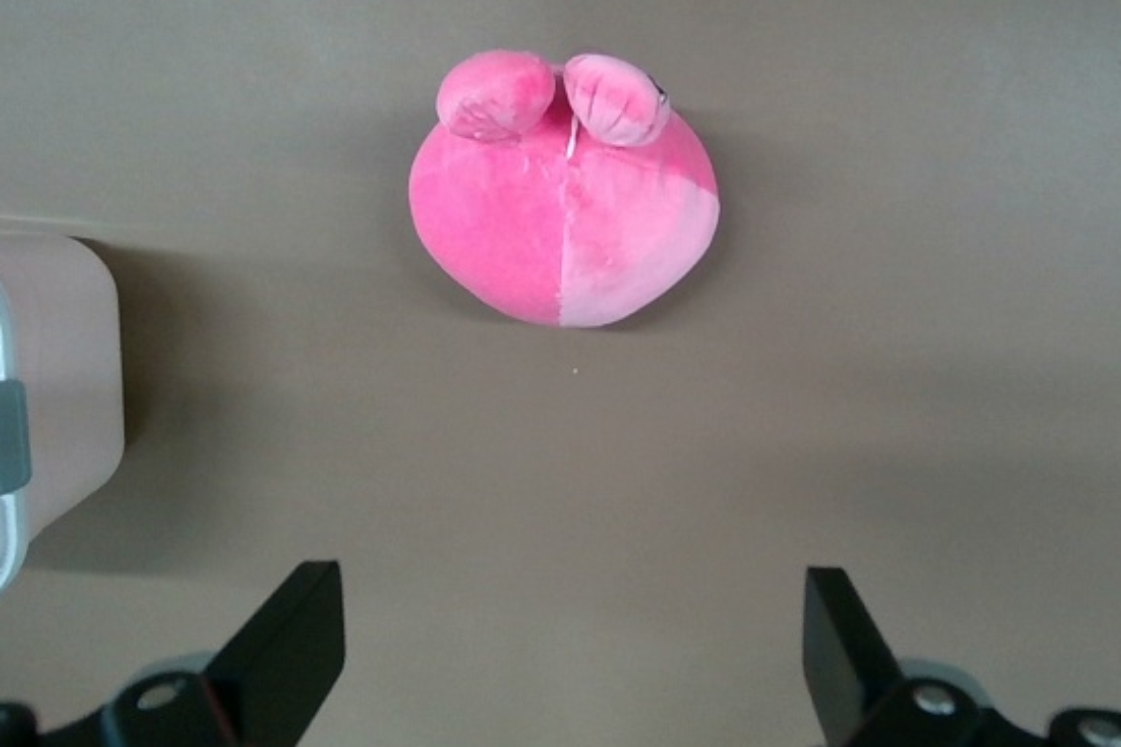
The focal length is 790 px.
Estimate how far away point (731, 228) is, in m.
0.556
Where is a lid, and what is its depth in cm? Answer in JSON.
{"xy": [3, 399], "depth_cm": 43.6}
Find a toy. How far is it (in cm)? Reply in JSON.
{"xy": [562, 194], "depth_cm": 41.2}
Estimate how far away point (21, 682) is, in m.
0.622
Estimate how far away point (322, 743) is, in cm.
62.7
